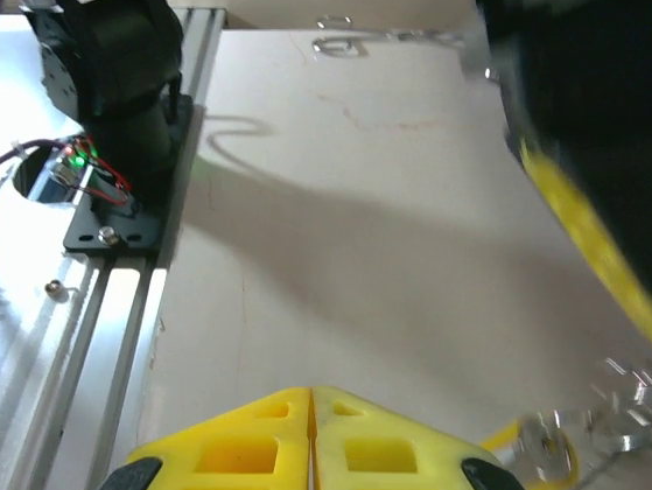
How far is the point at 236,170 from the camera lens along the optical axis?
0.39 metres

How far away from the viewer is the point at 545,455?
0.25 meters

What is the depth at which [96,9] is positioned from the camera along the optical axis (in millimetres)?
263

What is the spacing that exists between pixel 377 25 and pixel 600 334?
47.3 cm

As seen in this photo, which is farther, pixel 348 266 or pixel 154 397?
pixel 348 266

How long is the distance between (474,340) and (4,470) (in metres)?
0.28

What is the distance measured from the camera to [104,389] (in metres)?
0.26

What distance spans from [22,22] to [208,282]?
484mm

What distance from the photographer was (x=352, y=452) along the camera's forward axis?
71mm

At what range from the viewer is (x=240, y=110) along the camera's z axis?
44.8cm

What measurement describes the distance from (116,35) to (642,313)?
29.5 cm

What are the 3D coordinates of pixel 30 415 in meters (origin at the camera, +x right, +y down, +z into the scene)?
(-0.166, 0.096, 0.248)

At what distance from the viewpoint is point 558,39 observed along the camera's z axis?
3.73 inches

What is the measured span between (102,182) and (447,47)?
415 mm

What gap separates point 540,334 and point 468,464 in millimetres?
267

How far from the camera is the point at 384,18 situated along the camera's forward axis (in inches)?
23.61

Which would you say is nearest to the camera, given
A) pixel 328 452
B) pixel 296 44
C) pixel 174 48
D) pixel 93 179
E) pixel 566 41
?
pixel 328 452

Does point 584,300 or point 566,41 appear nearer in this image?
point 566,41

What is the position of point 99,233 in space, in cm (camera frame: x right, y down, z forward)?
(-16.4, -0.8, 32.4)

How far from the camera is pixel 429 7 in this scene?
0.59m

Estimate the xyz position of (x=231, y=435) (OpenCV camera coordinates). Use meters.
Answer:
(-0.015, 0.030, 0.071)

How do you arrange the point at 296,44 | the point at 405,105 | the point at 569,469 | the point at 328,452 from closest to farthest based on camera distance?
the point at 328,452
the point at 569,469
the point at 405,105
the point at 296,44

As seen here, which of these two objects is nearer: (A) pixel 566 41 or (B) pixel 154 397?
(A) pixel 566 41
